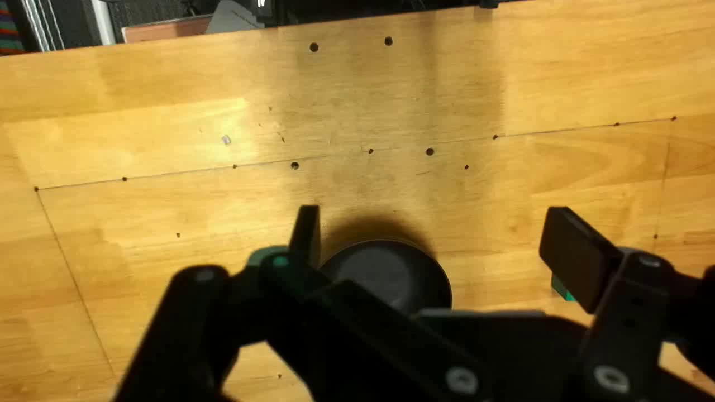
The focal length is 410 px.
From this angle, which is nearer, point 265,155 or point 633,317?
point 633,317

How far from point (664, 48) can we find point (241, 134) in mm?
497

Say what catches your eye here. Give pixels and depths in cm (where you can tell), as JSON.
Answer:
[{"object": "bowl", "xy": [391, 270], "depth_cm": 53.4}, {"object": "cube", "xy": [563, 289]}]

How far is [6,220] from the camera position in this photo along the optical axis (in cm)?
49.5

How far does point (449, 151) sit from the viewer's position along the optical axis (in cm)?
49.3

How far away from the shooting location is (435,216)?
1.690 feet

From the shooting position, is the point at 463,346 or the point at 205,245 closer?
the point at 463,346

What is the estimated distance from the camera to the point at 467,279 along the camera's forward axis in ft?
1.76

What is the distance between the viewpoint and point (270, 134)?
0.48 m

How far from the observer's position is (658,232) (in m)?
0.53

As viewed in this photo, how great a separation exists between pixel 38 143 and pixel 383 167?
0.40 meters

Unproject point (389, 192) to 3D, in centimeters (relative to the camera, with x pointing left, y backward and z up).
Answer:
(-3.6, -50.5, 1.2)

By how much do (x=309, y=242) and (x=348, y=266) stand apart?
0.41m

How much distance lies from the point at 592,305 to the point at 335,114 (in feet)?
1.27

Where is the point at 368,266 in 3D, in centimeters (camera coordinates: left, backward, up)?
(-1.1, -53.1, -8.2)

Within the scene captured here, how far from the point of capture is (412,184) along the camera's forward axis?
0.50 metres

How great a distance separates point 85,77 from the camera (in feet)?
1.49

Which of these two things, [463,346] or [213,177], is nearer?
[463,346]
